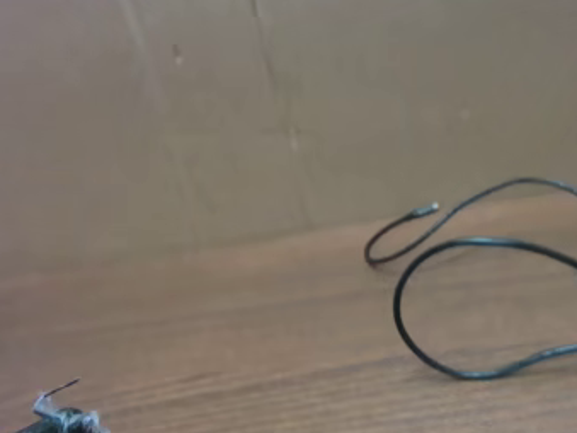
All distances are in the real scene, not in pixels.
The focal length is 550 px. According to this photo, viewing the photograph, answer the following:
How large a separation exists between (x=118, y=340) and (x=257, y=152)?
24.9 centimetres

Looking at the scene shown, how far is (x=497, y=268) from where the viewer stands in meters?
0.47

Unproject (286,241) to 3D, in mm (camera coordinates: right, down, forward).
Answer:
(1, 29, 654)

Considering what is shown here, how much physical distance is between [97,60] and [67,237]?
240mm

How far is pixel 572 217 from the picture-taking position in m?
0.51

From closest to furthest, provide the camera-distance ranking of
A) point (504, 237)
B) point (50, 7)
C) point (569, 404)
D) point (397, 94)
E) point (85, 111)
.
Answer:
point (569, 404) → point (504, 237) → point (397, 94) → point (50, 7) → point (85, 111)

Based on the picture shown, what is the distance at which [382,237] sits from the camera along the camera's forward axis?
590 mm

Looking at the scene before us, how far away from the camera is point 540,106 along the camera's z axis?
1.786ft

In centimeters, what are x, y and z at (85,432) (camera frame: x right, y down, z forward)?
(-3.2, 3.5, 9.4)

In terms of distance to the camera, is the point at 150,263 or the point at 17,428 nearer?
the point at 17,428

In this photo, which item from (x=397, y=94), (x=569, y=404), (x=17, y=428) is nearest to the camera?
(x=569, y=404)

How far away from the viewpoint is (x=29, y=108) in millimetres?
699

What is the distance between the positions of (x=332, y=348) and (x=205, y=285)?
0.21 m

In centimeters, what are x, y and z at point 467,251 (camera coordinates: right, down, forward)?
(17.3, 3.3, 51.2)

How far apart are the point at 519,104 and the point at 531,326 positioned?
267 mm

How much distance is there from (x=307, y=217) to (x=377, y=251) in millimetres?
127

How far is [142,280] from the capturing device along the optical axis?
0.67 m

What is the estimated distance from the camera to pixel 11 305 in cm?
70.5

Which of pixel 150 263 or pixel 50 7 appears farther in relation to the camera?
pixel 150 263

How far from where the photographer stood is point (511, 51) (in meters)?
0.53

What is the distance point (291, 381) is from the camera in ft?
1.36

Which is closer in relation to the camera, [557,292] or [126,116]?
[557,292]

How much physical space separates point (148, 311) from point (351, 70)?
12.77 inches
